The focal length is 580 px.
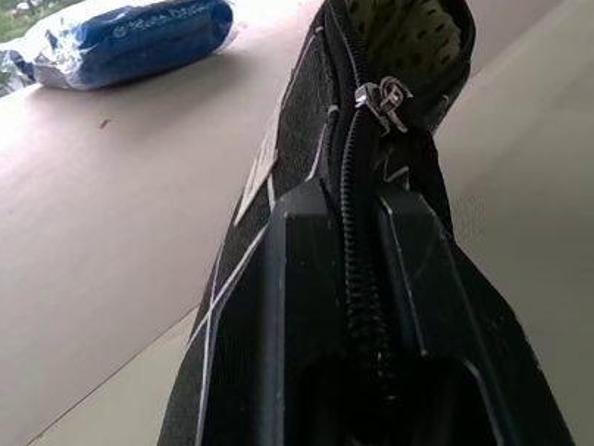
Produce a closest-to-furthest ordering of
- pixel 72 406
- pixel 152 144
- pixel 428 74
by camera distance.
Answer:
pixel 428 74 < pixel 72 406 < pixel 152 144

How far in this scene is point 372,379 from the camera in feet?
0.212

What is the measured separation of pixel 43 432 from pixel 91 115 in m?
0.312

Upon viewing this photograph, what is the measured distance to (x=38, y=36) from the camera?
52.1 cm

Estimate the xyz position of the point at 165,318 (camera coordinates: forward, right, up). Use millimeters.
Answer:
(247, -55, -40)

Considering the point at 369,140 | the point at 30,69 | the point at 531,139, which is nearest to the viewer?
the point at 369,140

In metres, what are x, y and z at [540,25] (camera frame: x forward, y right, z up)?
(0.408, 0.173, 0.140)

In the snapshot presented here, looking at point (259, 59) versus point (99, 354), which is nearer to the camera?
point (99, 354)

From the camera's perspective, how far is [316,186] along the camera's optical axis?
85mm

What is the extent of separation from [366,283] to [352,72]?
5.2cm

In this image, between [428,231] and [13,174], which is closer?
[428,231]

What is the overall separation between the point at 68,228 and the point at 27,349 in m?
0.091

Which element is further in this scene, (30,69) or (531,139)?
(30,69)

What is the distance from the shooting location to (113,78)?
0.503 m

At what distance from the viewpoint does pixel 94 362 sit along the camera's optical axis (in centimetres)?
23.3

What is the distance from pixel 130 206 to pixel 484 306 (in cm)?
28.7

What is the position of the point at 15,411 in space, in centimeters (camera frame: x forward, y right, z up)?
(22.1, -10.4, -6.9)

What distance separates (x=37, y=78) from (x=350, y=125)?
53.7 cm

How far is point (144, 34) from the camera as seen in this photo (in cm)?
49.5

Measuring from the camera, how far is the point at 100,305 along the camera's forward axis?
264 millimetres

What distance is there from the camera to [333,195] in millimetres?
83

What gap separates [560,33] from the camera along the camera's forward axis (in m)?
0.386

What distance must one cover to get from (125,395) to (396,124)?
16.1 centimetres
